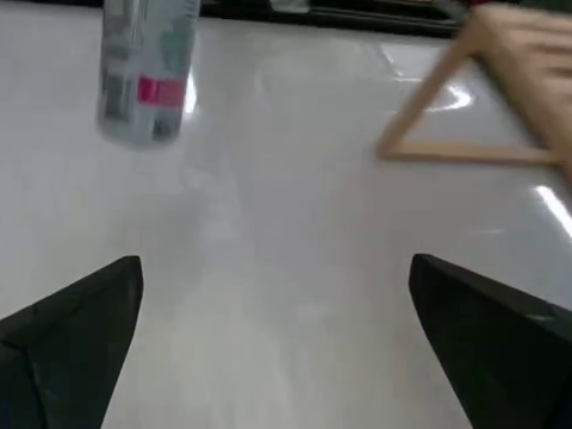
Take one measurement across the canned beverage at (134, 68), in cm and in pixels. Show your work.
Actual span ≈ 5.4 cm
Edge pixels: (101, 67), (188, 72)
Apparent span = √((188 − 101)² + (72 − 67)²) = 87 px
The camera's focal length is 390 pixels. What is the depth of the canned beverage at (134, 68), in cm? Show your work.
Depth = focal length × actual span / apparent span = 390 × 5.4 / 87 = 24.2 cm
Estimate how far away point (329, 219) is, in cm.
37.7
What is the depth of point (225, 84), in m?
0.452
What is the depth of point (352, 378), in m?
0.299
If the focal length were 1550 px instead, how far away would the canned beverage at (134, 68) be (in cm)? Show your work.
Depth = focal length × actual span / apparent span = 1550 × 5.4 / 87 = 96.2 cm
